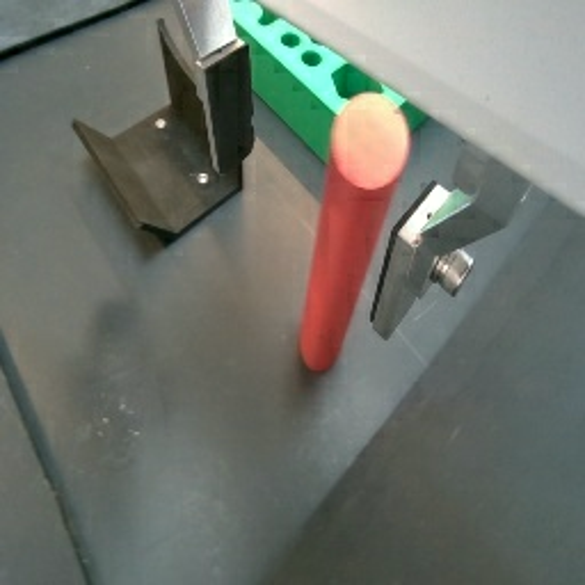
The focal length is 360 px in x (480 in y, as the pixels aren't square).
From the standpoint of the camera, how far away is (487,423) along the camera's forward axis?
0.697 ft

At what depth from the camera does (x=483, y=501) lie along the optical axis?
0.180 metres

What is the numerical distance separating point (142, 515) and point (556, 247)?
1.191 feet

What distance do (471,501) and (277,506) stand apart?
0.392 feet

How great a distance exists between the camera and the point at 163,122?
368mm

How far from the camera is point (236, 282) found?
309 millimetres

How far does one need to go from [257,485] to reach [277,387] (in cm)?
5.5

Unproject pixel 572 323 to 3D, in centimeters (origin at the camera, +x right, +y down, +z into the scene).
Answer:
(19.1, 1.5, 23.5)

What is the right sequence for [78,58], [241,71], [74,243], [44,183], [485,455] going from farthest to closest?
[78,58] > [44,183] > [74,243] > [485,455] > [241,71]

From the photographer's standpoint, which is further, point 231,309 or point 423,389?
point 231,309

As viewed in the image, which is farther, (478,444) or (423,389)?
(423,389)

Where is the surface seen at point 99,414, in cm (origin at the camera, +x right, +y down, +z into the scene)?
(-13.4, 6.6, 25.5)

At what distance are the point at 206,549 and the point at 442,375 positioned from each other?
0.612 feet

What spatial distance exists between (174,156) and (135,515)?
24.5 cm

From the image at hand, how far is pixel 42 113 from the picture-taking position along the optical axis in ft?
1.240

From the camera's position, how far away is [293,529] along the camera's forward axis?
23.4cm

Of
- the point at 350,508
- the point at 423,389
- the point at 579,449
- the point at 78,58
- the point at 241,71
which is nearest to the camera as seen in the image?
the point at 241,71

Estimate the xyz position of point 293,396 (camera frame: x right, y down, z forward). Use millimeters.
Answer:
(6, 59, 271)

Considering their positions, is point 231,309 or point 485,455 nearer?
point 485,455

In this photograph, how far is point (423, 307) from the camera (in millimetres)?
310

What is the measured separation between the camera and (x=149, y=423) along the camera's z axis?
25.5 centimetres

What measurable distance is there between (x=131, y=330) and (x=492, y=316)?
0.289 metres

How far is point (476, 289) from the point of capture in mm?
322
